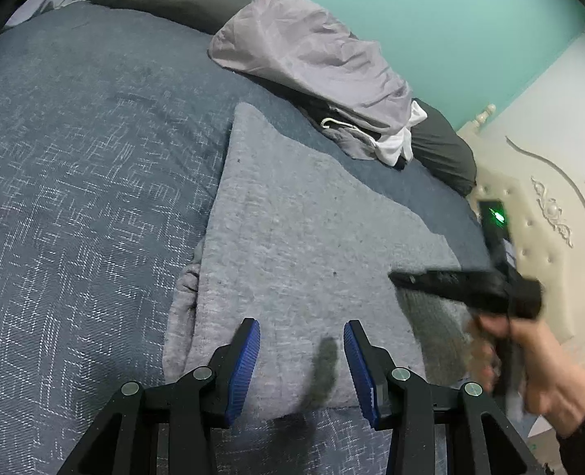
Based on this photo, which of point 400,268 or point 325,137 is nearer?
point 400,268

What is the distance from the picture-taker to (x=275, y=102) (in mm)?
420

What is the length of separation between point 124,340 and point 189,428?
88 mm

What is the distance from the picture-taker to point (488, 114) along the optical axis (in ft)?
3.397

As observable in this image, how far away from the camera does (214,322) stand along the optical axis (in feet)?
0.375

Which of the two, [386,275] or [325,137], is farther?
[325,137]

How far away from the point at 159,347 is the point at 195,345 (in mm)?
35

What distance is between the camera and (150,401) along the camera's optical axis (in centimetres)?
6.0

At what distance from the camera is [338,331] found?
0.162 metres

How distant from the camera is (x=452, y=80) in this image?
96.3cm

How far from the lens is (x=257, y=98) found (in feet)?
1.258

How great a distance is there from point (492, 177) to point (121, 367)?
1467 millimetres

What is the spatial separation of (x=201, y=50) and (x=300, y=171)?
435 millimetres

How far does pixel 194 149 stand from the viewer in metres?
0.217

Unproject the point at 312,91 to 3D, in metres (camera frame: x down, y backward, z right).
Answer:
(-0.292, -0.443, 0.038)

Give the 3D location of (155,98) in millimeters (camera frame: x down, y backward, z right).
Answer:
(-166, -231, -161)

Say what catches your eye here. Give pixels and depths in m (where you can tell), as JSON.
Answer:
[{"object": "cream tufted headboard", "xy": [546, 233]}, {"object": "blue bedspread", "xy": [75, 184]}, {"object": "grey garment", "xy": [300, 241], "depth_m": 0.194}]

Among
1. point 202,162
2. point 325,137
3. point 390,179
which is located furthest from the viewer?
point 390,179
